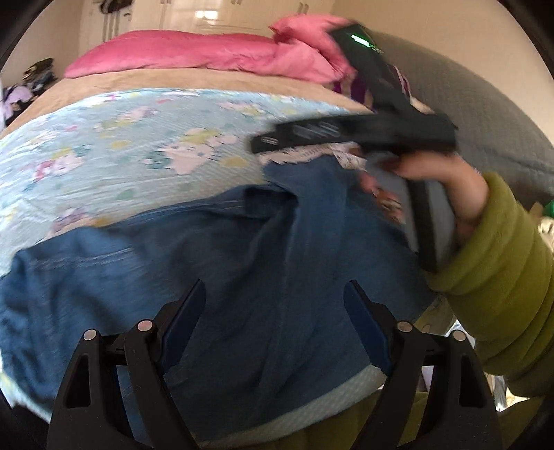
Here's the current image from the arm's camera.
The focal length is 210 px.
Tell me the distance from the camera to point 202,144. In cm, please. A rough figure will do. Leave out the unit.

27

Depth reading at point 236,212 (cm)? A rough figure will do. Leave out the unit.

18

Distance from camera: which is greater, point 196,377 or point 254,163?

point 254,163

Depth to point 184,170, please. In cm, please. A rough figure will do. Leave out the unit.

23

How far apart are point 196,377 and point 320,225 in real space, point to point (cm)? A rough figure will do. Leave out the unit.

17

